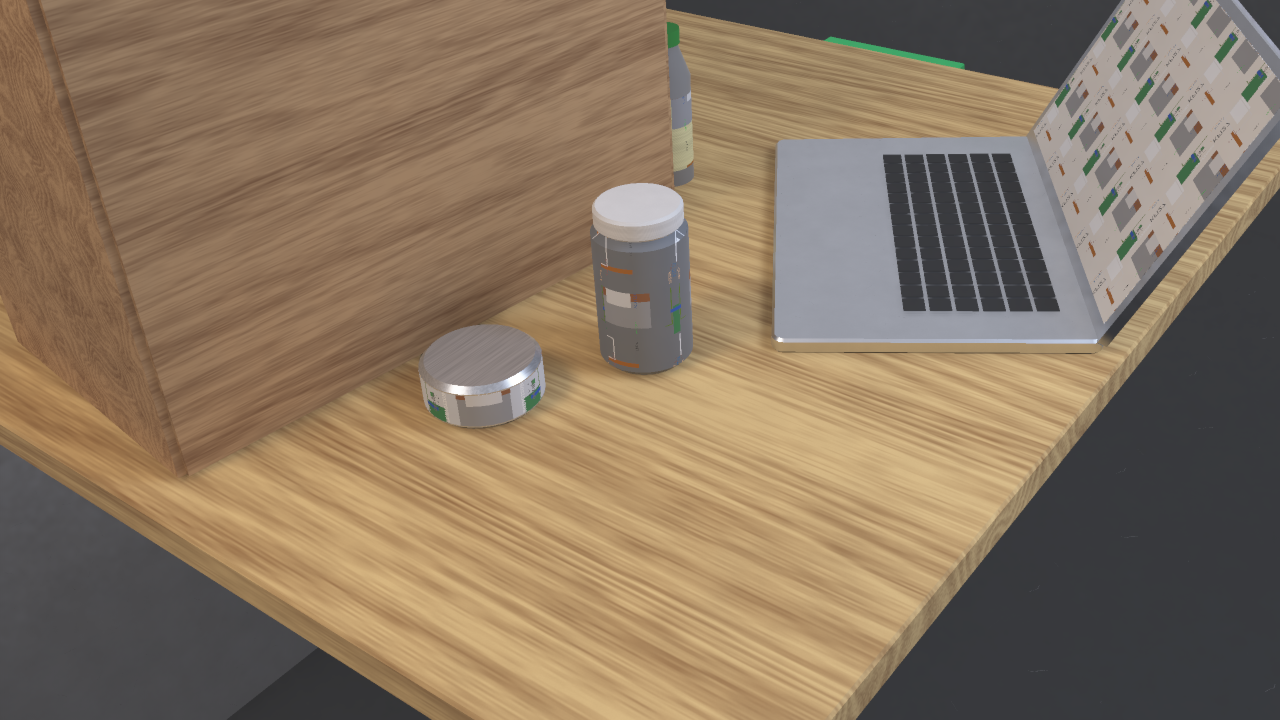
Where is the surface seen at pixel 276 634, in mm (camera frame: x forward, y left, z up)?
(1915, 523, -395)

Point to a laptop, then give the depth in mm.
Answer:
(1031, 202), 1100 mm

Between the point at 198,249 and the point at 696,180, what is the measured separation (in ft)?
1.662

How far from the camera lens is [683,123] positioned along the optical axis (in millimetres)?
1159

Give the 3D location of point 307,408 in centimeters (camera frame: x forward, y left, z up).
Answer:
(92.1, 23.0, -3.4)

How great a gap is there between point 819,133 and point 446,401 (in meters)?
0.538

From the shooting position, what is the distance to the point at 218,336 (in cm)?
84.8

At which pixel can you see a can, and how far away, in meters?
(482, 376), 0.891 meters

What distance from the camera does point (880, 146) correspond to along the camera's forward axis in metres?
1.205

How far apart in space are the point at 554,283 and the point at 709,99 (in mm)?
383

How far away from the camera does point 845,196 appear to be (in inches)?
44.39

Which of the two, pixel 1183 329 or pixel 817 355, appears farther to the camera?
pixel 1183 329

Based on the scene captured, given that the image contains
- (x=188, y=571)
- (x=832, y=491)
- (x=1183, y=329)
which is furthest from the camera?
(x=1183, y=329)

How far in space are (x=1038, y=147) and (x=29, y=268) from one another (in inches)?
32.26

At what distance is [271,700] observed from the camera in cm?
191.2

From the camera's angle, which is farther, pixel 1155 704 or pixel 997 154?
pixel 1155 704

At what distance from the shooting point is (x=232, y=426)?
882mm

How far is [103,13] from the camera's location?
2.366 ft

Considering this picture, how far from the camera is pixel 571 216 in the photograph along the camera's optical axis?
1.038m
